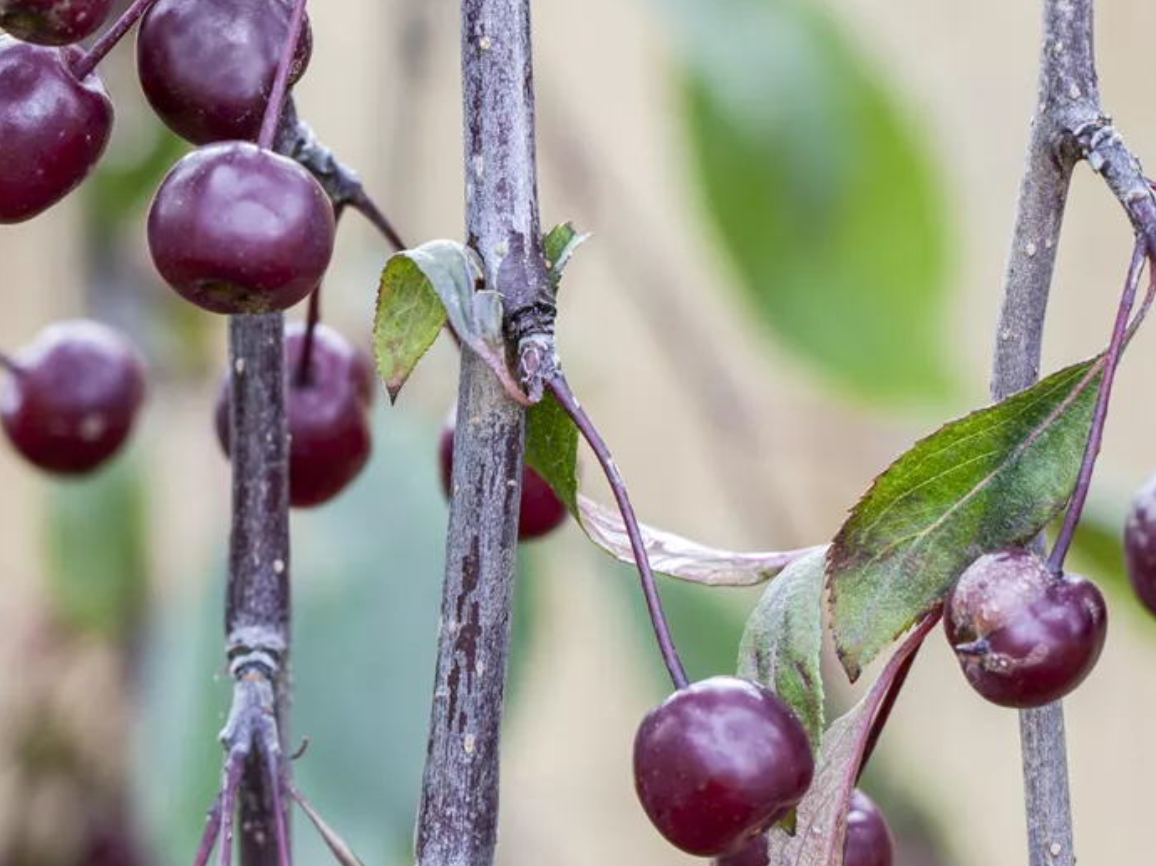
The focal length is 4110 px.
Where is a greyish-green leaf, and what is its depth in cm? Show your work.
Pixel: (957, 506)
Endpoints: (831, 623), (1101, 371)
Apparent size = sqrt((1101 - 831)^2 + (623 - 371)^2) = 369 px
Physical size ≈ 2.7 cm
Distance from the camera = focal length * physical size / apparent size = 4110 * 2.7 / 369 = 30.1 cm
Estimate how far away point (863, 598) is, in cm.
29.6
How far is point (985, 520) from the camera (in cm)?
29.8
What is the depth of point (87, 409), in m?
0.384
